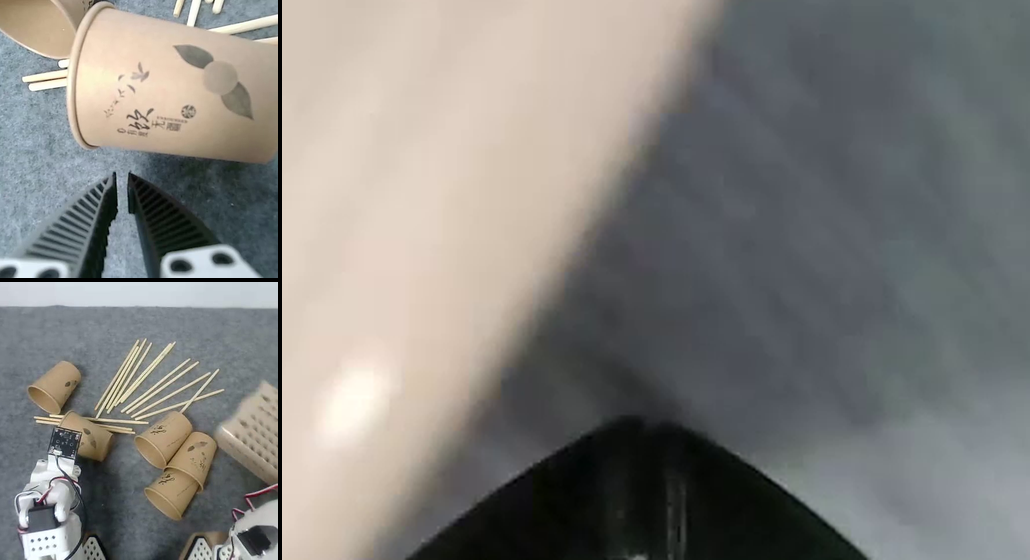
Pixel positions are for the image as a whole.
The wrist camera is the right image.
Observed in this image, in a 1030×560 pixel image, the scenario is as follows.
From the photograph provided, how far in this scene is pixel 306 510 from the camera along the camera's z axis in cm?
14.0

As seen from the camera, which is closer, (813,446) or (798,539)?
(798,539)

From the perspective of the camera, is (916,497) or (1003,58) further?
(916,497)

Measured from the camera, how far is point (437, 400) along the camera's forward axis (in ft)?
0.42

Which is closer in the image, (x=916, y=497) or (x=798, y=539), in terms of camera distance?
(x=798, y=539)

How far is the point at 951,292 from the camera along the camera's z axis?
0.11 metres

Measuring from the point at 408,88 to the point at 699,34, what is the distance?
0.04 meters

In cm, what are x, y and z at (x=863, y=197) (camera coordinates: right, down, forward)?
(2.6, -1.0, 11.1)

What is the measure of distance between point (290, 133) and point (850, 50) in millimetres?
70

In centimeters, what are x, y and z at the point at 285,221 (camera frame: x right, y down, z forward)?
(-4.8, -0.8, 12.1)

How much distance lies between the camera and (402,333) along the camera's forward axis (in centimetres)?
12.6

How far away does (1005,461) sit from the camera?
0.12 metres

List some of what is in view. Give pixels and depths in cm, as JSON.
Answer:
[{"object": "basket wall", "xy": [354, 125], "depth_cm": 11.5}]

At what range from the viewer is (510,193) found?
116 mm

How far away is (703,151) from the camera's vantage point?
111mm

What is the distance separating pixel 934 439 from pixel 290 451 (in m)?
0.09

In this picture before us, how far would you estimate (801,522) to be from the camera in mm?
105
